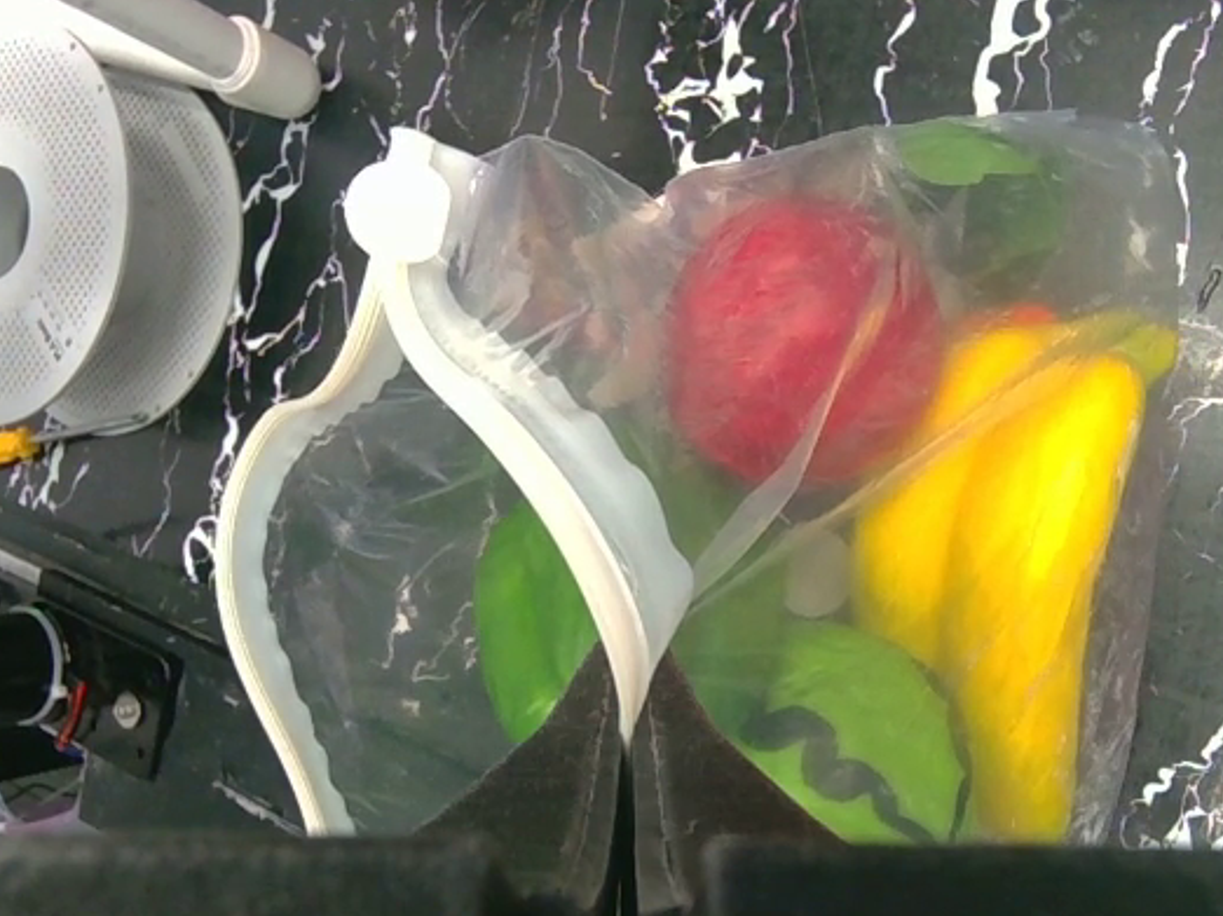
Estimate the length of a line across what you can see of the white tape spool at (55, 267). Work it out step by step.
True size ≈ 17.2 cm
Opposite edges: (48, 412), (68, 36)
Apparent size = √((68 − 48)² + (412 − 36)²) = 377 px
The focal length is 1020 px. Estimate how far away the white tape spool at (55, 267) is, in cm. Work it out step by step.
Depth = focal length × true size / apparent size = 1020 × 17.2 / 377 = 46.5 cm
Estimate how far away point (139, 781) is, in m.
0.546
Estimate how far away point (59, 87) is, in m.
0.464
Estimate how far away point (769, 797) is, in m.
0.089
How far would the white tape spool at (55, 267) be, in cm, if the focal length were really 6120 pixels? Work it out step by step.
Depth = focal length × true size / apparent size = 6120 × 17.2 / 377 = 279.2 cm
